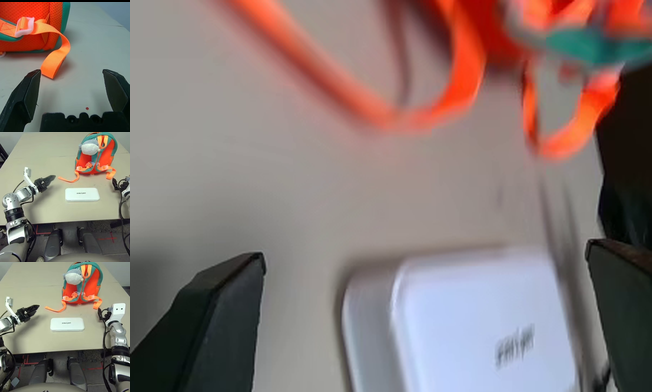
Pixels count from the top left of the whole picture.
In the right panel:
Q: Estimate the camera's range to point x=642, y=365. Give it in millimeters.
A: 96
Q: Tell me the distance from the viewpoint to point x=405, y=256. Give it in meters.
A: 0.27
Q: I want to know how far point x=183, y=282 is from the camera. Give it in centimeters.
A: 16
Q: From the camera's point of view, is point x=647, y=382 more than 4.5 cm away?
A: yes
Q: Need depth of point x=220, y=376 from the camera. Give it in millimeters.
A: 93
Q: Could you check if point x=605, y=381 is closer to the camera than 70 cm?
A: yes
